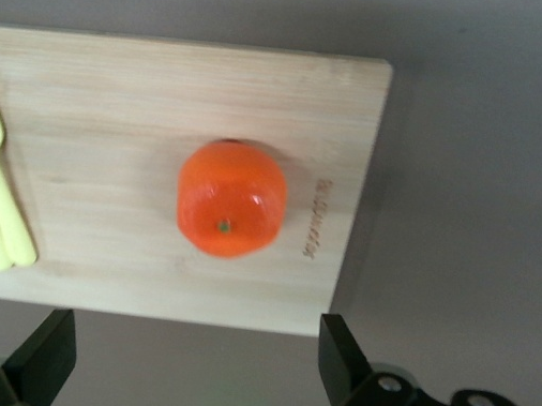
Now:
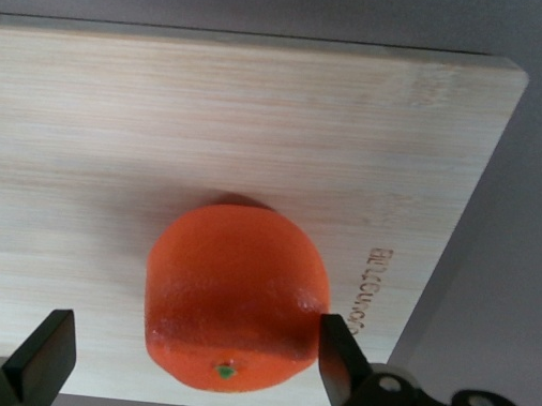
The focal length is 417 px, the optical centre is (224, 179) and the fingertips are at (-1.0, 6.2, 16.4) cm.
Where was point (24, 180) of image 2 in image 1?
[104, 130]
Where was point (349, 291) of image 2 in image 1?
[307, 214]
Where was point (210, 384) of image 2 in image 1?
[216, 242]
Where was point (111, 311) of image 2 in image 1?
[149, 231]
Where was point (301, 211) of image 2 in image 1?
[273, 152]
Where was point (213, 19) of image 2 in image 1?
[222, 35]
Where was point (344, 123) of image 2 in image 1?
[294, 94]
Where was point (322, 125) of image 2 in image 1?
[282, 95]
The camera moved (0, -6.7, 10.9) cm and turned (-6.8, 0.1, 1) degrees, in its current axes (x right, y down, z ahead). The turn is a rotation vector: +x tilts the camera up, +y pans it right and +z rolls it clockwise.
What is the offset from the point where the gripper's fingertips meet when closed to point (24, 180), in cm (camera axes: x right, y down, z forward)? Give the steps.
Match in image 1: (104, 130)
Lens distortion: small
Corrected for the turn = (104, 130) rotated by (6.8, -0.1, -1) degrees = (99, 81)
Parallax in y = 81 − 180 = -99 px
Pixels from centre = 81 − 179 = -98 px
Depth = (focal length × move down − pixels from centre × move ahead) ÷ parallax = (417 × (-6.7) − (-98) × 10.9) ÷ (-99) = (-2793.9 − (-1068.2)) ÷ (-99) = -1725.7 ÷ (-99) = 17.4 cm
Right of the camera = (x − centre x) × depth ÷ focal length = (24 − 224) × 17.4 ÷ 417 = -8.3 cm
Down from the camera = (y − centre y) × depth ÷ focal length = (180 − 179) × 17.4 ÷ 417 = 0.0 cm
From the fingertips = (right, down, depth) − fingertips = (-8.3, 0.0, 17.4) − (-1.0, 6.2, 16.4) = (-7.3, -6.2, 1.0) cm
Would closing now pinch that exact spot? no
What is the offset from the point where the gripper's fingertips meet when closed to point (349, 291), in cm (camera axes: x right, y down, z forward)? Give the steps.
Match in image 1: (307, 214)
Lens distortion: small
Corrected for the turn = (307, 214) rotated by (6.8, -0.1, -1) degrees = (306, 163)
Parallax in y = 163 − 291 = -128 px
Pixels from centre = 163 − 179 = -16 px
Depth = (focal length × move down − pixels from centre × move ahead) ÷ parallax = (417 × (-6.7) − (-16) × 10.9) ÷ (-128) = (-2793.9 − (-174.4)) ÷ (-128) = -2619.5 ÷ (-128) = 20.5 cm
Right of the camera = (x − centre x) × depth ÷ focal length = (349 − 224) × 20.5 ÷ 417 = 6.1 cm
Down from the camera = (y − centre y) × depth ÷ focal length = (291 − 179) × 20.5 ÷ 417 = 5.5 cm
From the fingertips = (right, down, depth) − fingertips = (6.1, 5.5, 20.5) − (-1.0, 6.2, 16.4) = (7.1, -0.7, 4.1) cm
Would closing now pinch that exact spot? no
